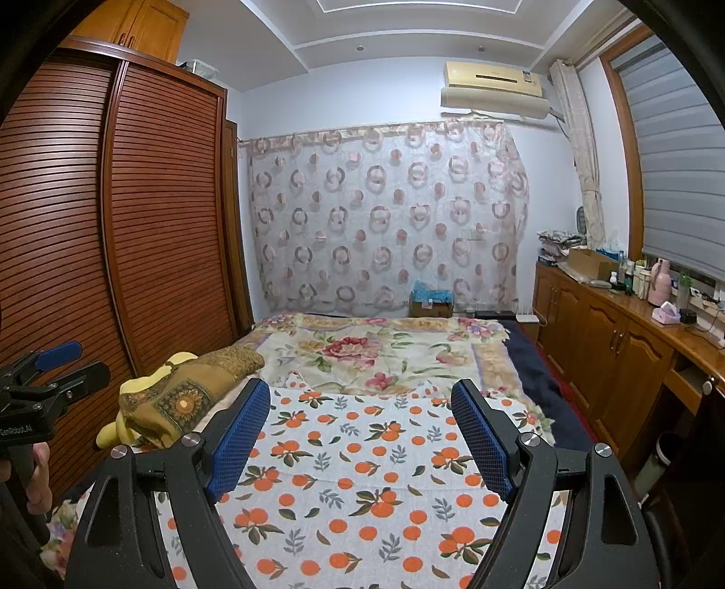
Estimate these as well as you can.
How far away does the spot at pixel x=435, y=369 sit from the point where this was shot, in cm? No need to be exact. 105cm
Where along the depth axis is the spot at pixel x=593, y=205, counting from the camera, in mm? 1334mm
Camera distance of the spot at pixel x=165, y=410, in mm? 356mm
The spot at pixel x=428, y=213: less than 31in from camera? Nope
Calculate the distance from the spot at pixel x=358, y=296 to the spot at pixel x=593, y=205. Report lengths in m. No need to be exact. 1.95m
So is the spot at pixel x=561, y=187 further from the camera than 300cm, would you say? Nope
